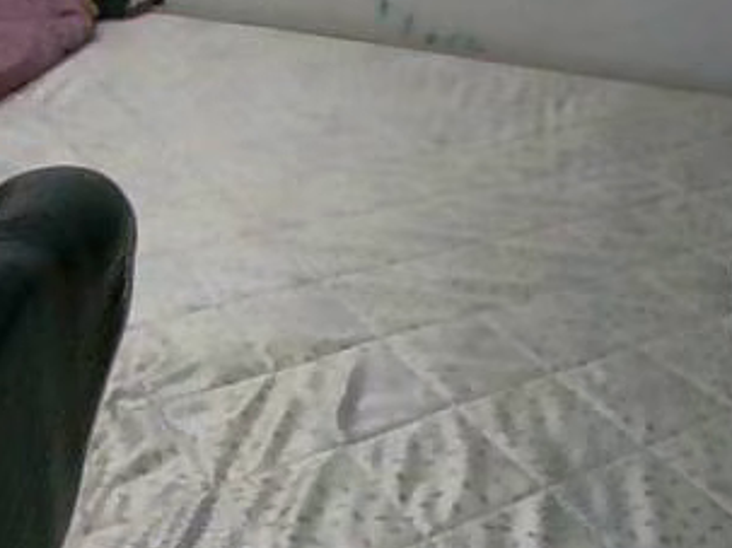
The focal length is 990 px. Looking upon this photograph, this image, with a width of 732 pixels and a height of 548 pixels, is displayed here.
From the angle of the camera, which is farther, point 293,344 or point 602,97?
point 602,97

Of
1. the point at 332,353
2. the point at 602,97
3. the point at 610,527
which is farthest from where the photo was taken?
the point at 602,97

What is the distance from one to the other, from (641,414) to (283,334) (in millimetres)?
286

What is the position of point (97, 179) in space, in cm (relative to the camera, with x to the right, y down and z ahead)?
(-2.7, -1.0, 10.1)

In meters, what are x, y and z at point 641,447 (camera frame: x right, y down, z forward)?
(0.199, 0.125, 0.724)

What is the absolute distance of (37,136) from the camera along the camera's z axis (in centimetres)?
108.6

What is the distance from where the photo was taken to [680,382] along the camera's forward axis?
0.793m

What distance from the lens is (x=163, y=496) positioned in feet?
2.128

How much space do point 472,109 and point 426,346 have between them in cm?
53.1

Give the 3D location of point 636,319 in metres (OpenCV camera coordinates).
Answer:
(0.237, 0.039, 0.867)

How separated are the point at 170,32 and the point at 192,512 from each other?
0.948 meters

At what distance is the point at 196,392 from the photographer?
737 millimetres

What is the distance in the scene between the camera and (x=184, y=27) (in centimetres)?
143.5

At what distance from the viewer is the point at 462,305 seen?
862 mm

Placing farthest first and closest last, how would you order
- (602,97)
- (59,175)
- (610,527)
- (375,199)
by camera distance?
1. (602,97)
2. (375,199)
3. (610,527)
4. (59,175)

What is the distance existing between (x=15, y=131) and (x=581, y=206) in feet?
2.063

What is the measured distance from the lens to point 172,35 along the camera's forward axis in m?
1.411

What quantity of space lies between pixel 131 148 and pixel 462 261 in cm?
40.0

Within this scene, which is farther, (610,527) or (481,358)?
(481,358)

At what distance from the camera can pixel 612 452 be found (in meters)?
0.716

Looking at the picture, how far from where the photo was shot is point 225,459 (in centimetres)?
68.0

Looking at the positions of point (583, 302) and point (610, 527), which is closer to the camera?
point (610, 527)

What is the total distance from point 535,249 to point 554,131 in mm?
306
